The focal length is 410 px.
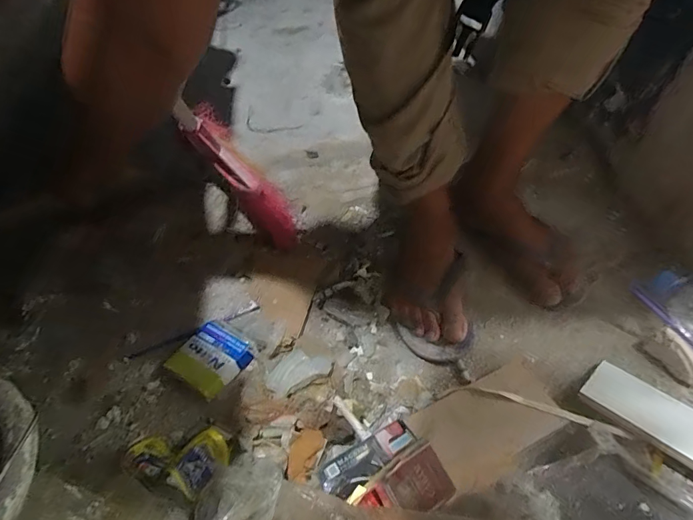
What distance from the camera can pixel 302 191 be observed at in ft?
2.33

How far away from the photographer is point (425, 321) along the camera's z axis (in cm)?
50.3

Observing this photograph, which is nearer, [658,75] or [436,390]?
[436,390]

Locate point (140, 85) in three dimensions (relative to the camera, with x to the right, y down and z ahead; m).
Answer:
(-0.172, -0.145, 0.339)

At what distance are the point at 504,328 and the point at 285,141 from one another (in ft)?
1.87

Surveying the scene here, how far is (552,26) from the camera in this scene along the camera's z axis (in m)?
0.44

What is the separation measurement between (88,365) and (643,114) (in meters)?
0.83

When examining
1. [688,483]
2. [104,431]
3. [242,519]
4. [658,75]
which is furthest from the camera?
[658,75]

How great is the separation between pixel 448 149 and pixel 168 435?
46.8 centimetres

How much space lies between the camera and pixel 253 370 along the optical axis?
0.51 m

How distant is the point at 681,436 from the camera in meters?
0.43

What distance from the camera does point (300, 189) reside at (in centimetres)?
71.0

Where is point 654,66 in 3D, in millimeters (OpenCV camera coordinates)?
(417, -262, 551)

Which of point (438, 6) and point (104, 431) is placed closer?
point (438, 6)

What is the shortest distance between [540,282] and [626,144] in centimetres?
28.2

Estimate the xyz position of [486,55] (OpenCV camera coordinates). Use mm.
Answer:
(165, -243, 483)

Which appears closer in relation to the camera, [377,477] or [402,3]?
[377,477]

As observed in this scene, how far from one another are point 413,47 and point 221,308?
40.9cm

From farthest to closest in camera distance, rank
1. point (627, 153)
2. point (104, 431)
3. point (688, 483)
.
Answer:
point (627, 153) > point (104, 431) > point (688, 483)

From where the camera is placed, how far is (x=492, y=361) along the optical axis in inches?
19.15

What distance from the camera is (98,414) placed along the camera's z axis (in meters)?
0.48

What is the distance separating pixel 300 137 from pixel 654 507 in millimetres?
774

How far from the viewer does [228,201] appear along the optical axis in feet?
2.30
